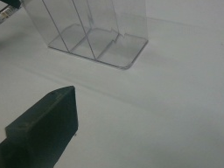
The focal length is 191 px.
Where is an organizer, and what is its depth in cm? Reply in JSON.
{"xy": [91, 17], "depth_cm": 17.4}
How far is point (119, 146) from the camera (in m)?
0.156
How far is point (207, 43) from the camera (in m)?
0.226
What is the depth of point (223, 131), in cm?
15.4
